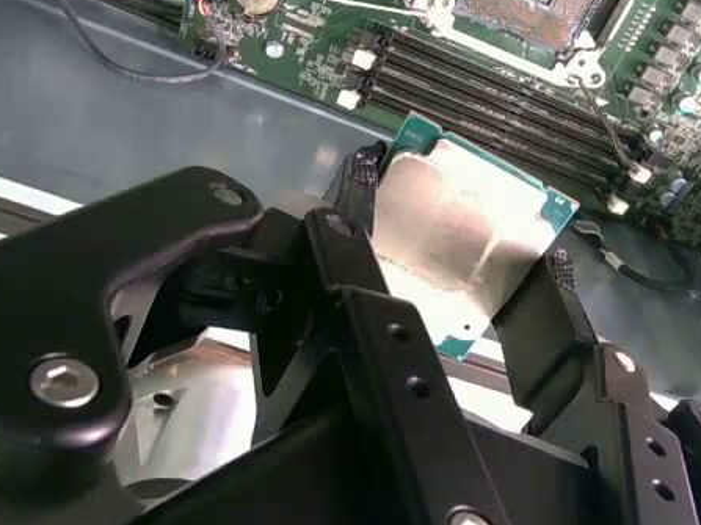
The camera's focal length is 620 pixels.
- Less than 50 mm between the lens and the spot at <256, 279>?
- No.
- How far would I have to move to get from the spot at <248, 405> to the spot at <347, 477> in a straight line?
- 36.7 cm.
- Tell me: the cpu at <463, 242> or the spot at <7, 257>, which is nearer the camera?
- The spot at <7, 257>.
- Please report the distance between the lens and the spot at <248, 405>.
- 42.7 cm.
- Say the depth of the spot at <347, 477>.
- 7.4 cm.
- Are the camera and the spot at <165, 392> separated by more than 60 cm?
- No.
